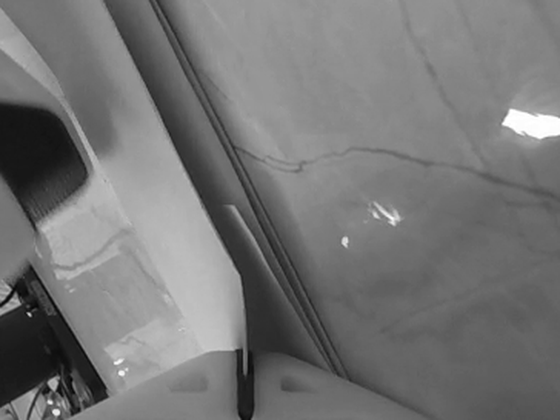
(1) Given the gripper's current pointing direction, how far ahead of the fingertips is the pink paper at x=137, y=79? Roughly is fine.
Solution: About 0.02 metres.
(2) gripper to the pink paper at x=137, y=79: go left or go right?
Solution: Left.
